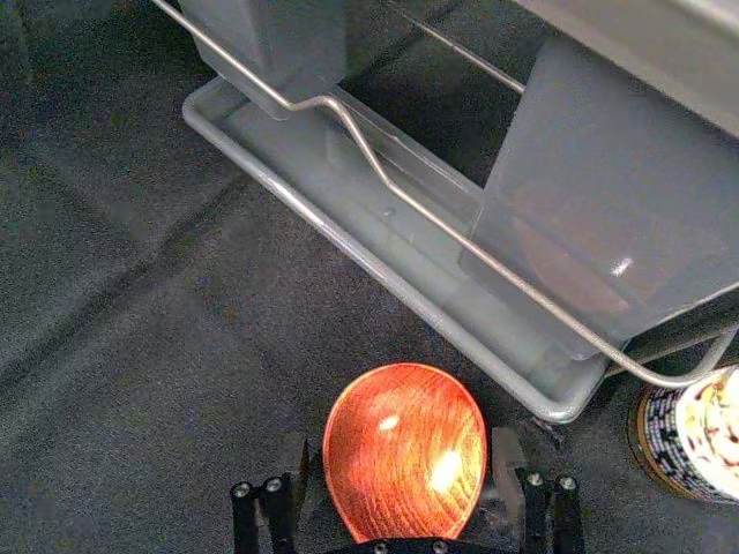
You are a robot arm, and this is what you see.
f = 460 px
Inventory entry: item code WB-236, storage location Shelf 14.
distance camera point 105,500
Use centimetres. No need to be exact. Answer in a sentence.
The camera's distance to point 105,500 comes out to 18 cm.
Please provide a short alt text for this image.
Gripper at a wooden object near a wire rack
Compute the depth of point 704,257 in camera coordinates. Use centimetres. No need to be exact. Answer in a sentence.
Seen from the camera, point 704,257 lies at a depth of 9 cm.
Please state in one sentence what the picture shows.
The picture shows a gripper at a rounded, reddish-brown wooden object on a dark cloth, beside a metal wire rack with a grey plastic tray.
What's the distance to the point seen at 404,443 from the camera position in centimetres? No need to be exact. Answer in a sentence.
Relative to the camera, the point seen at 404,443 sits at a depth of 18 cm.
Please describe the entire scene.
A dark fabric surface supports a metal wire rack with grey, translucent plastic containers and a shallow tray beneath them. At the bottom, a glossy wooden object with visible grain lies between the two fingers of a gripper. A patterned, rounded item with a brightly lit surface is partly visible at the right edge.
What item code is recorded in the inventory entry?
The recorded item code is WB-236.
